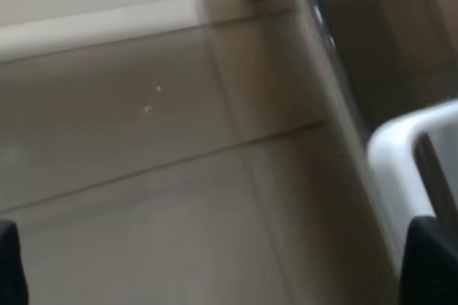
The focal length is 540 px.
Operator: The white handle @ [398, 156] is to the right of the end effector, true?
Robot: Yes.
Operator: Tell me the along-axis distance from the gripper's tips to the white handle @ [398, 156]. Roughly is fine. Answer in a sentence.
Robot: Along the gripper's pointing direction, the white handle @ [398, 156] lies ahead of the fingertips by 1 inch.
